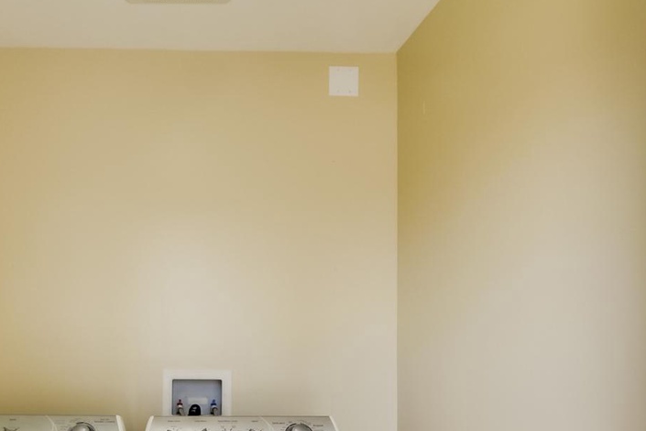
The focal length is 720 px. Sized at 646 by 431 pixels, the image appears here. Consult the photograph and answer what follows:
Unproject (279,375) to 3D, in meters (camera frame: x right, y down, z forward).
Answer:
(-0.17, 0.62, 2.73)

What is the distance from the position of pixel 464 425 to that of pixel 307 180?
1148 mm

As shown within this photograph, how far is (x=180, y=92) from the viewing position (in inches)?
111

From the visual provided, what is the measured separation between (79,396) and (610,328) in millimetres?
1887

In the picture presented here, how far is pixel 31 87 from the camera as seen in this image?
2721 millimetres

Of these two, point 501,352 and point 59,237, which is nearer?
point 501,352

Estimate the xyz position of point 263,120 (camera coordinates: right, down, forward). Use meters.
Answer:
(-0.25, -0.36, 2.88)

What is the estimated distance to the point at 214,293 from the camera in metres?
2.74

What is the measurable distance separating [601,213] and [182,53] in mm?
1823

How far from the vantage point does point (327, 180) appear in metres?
2.90

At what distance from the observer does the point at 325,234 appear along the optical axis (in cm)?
286

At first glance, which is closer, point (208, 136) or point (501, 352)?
point (501, 352)

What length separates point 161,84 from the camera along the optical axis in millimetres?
2819

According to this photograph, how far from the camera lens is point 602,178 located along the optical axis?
155 cm

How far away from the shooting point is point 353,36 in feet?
9.26

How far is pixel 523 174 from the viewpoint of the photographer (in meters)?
1.89

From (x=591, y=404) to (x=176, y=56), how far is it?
200 cm

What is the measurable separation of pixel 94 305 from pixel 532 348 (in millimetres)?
1609

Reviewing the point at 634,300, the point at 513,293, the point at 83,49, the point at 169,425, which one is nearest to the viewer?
the point at 634,300

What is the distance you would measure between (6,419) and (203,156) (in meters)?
1.22

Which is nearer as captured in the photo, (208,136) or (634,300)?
(634,300)

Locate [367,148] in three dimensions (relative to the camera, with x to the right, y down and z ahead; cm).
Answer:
(16, -25, 295)

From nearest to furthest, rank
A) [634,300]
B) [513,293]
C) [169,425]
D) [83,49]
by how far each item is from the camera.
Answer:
[634,300]
[513,293]
[169,425]
[83,49]
